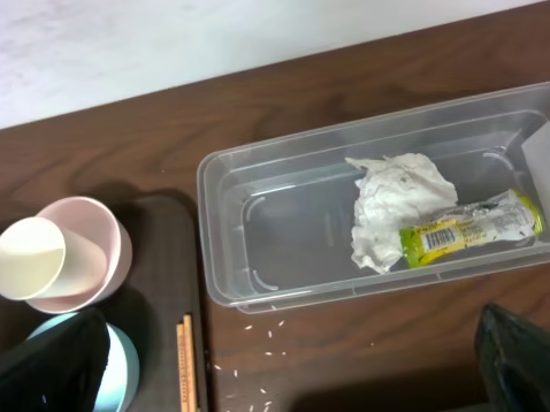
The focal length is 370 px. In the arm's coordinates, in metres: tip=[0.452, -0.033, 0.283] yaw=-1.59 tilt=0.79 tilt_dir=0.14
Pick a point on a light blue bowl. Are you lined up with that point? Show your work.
Light blue bowl: pixel (120, 381)
Where the gripper would land if lowered straight down: (330, 339)
Offset right in the picture: about -0.211 m
Offset up in the picture: about -0.043 m
Picture right, in the arm's axes = (cos(yaw), sin(yaw)) = (cos(-1.59), sin(-1.59)) = (-0.019, -1.000)
Picture up, in the arm's axes = (-sin(yaw), cos(yaw)) = (1.000, -0.019)
Move = offset right * picture right + offset up * picture up = -0.211 * (-0.019, -1.000) + (-0.043) * (1.000, -0.019) = (-0.039, 0.212) m
Goal = tip + move = (0.452, -0.033) + (-0.039, 0.212) = (0.413, 0.179) m
Distance to move = sqrt((-0.039)^2 + 0.212^2) = 0.216 m
Lined up (within 0.02 m)? 0.216 >= 0.02, so no
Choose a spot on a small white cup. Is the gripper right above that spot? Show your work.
Small white cup: pixel (46, 262)
Where the gripper would land if lowered straight down: (330, 339)
Offset right in the picture: about -0.253 m
Offset up in the picture: about 0.063 m
Picture right, in the arm's axes = (cos(yaw), sin(yaw)) = (cos(-1.59), sin(-1.59)) = (-0.019, -1.000)
Picture up, in the arm's axes = (-sin(yaw), cos(yaw)) = (1.000, -0.019)
Move = offset right * picture right + offset up * picture up = -0.253 * (-0.019, -1.000) + 0.063 * (1.000, -0.019) = (0.068, 0.252) m
Goal = tip + move = (0.452, -0.033) + (0.068, 0.252) = (0.520, 0.219) m
Distance to move = sqrt(0.068^2 + 0.252^2) = 0.261 m
Lined up (within 0.02 m)? 0.261 >= 0.02, so no
